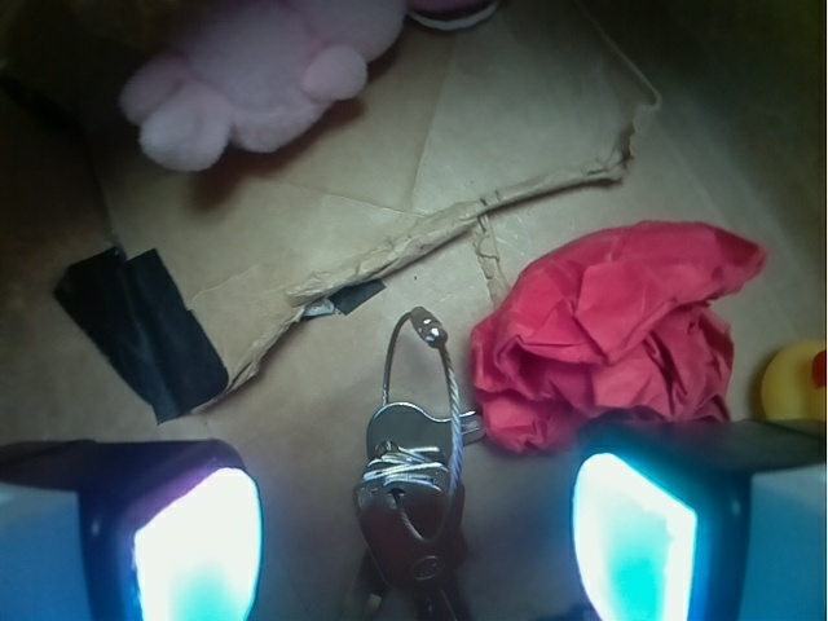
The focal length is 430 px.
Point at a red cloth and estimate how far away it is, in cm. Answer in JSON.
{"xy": [604, 326], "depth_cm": 6.7}
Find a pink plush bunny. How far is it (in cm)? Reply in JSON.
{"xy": [254, 70], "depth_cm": 9.6}
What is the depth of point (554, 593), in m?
0.10
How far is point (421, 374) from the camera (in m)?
0.11
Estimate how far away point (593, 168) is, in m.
0.11
